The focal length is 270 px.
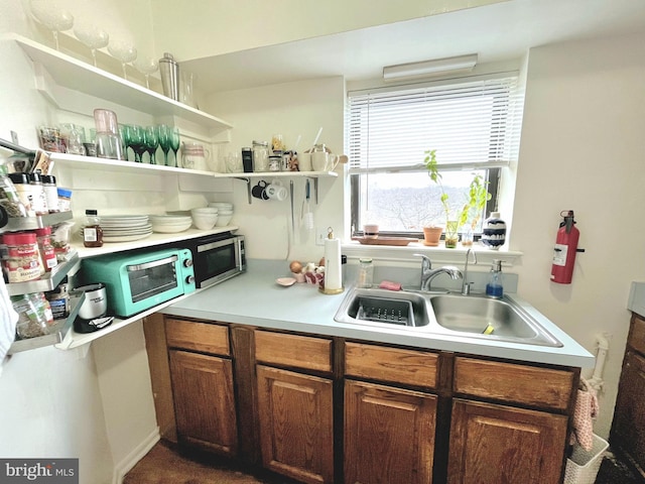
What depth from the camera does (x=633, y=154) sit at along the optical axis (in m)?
1.32

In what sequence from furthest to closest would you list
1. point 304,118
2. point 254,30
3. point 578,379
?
1. point 304,118
2. point 254,30
3. point 578,379

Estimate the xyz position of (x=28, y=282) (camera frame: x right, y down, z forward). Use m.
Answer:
(-0.78, 0.11, 0.72)

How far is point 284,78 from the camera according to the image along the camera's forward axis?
66.6 inches

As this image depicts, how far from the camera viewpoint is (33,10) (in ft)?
3.18

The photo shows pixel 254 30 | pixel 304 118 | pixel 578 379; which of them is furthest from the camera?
pixel 304 118

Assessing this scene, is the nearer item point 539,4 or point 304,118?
point 539,4

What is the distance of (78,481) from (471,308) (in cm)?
201

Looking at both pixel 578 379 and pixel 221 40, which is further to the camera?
pixel 221 40

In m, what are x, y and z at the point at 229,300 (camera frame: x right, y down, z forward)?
(-0.49, 0.31, 1.42)

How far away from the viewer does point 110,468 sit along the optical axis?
138 cm

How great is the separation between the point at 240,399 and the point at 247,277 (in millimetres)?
722

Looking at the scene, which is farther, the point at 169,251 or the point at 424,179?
the point at 424,179

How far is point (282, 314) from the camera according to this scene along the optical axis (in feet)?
4.19

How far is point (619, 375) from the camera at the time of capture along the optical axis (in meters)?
1.45

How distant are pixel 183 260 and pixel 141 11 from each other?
1361 mm

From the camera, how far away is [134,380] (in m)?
1.50

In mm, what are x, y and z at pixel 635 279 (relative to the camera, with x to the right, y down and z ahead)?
(1601, 193, 1389)

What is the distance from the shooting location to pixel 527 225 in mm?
1495

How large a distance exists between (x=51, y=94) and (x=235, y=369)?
55.5 inches

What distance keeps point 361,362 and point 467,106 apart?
157cm

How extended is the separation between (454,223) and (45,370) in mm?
2037

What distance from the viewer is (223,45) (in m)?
1.37
